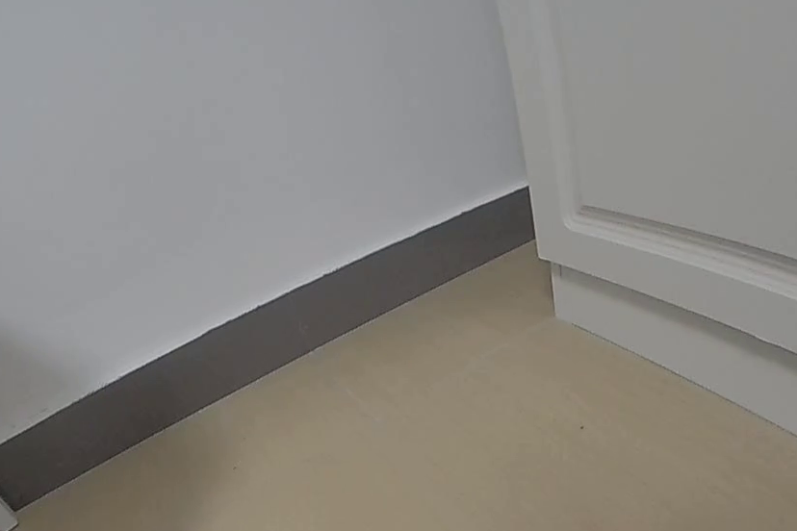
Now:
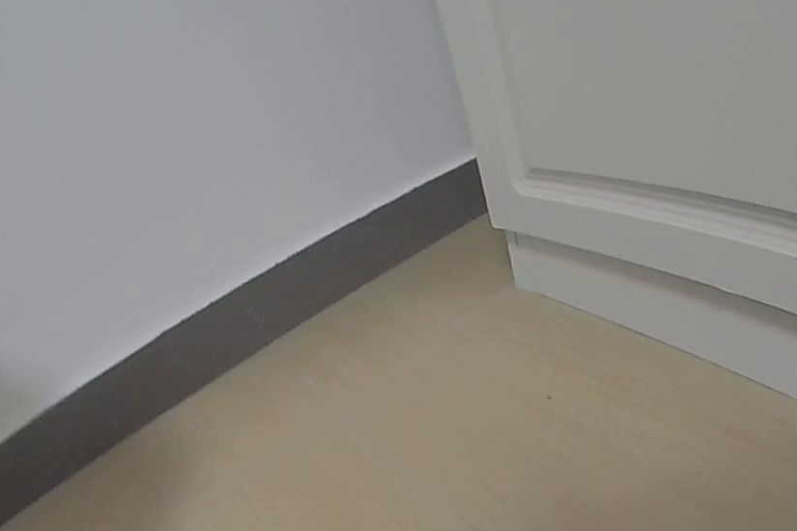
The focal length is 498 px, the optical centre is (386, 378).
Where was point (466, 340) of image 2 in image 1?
[504, 364]
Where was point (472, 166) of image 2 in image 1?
[523, 194]
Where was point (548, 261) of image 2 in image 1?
[589, 295]
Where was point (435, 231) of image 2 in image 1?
[482, 255]
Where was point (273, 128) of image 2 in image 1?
[333, 143]
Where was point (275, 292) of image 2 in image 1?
[320, 302]
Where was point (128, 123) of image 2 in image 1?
[195, 126]
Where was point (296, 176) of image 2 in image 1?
[351, 191]
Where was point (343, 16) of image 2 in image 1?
[408, 40]
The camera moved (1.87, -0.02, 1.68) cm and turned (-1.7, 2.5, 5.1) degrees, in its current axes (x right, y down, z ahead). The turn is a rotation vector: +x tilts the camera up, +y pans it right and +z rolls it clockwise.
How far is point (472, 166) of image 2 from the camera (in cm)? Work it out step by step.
In image 1: (523, 194)
Lens distortion: too large to triangulate
Depth ≈ 74.0 cm
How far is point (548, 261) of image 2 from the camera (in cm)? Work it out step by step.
In image 1: (589, 295)
Lens distortion: too large to triangulate
Depth ≈ 51.7 cm
